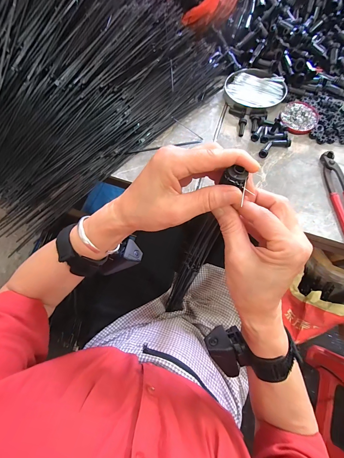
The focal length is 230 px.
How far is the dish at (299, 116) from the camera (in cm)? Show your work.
Opposite edges: (279, 117), (318, 117)
Actual span ≈ 8.9 cm
Span in pixels = 318 − 279 = 39 px
Depth = focal length × actual span / span in pixels = 230 × 8.9 / 39 = 52.5 cm
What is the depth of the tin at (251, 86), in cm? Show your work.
Opposite edges: (223, 89), (287, 89)
Actual span ≈ 14.8 cm
Span in pixels = 287 − 223 = 64 px
Depth = focal length × actual span / span in pixels = 230 × 14.8 / 64 = 53.2 cm
